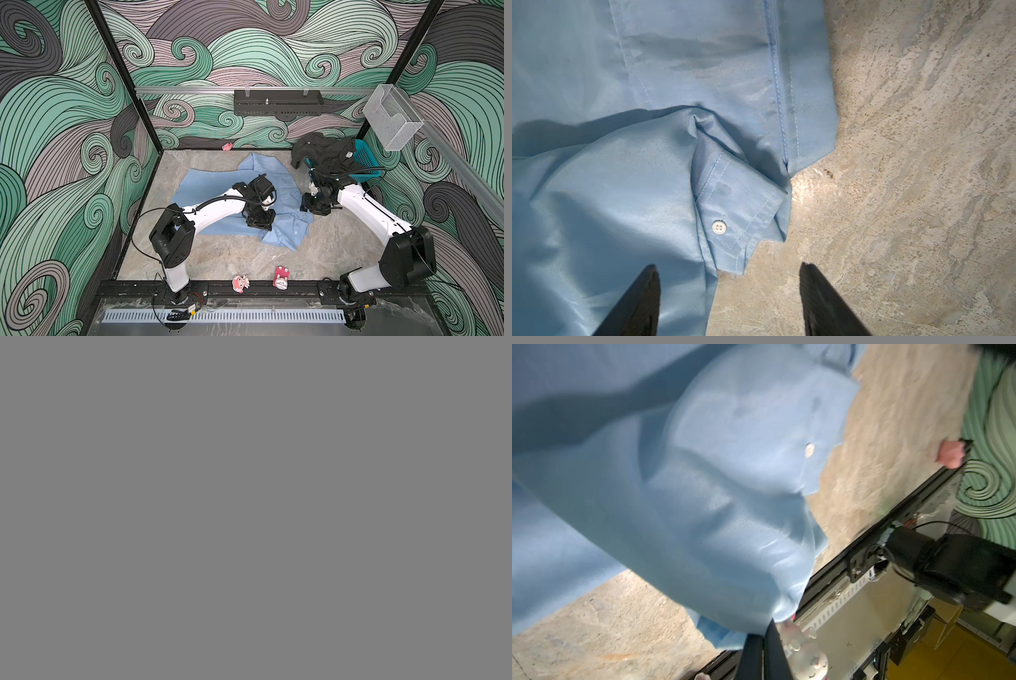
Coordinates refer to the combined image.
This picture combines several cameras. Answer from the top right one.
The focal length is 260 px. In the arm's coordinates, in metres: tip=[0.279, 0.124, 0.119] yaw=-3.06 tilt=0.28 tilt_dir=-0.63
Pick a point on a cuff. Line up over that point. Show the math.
Cuff: at (733, 211)
Spot straight below the gripper: (752, 172)
Error right in the picture ≈ -0.014 m
Error up in the picture ≈ -0.034 m
Picture right, in the arm's axes = (cos(yaw), sin(yaw)) = (cos(-3.06), sin(-3.06)) = (-0.997, -0.082)
Picture up, in the arm's axes = (-sin(yaw), cos(yaw)) = (0.082, -0.997)
Move = error right × picture right + error up × picture up = -0.014 × (-0.997, -0.082) + (-0.034) × (0.082, -0.997) = (0.011, 0.035) m
Goal = tip + move = (0.279, 0.124) + (0.011, 0.035) = (0.290, 0.159) m
Distance to move = √(0.011² + 0.035²) = 0.037 m
Lined up before moving (within 0.02 m)? 0.037 ≥ 0.02, so no
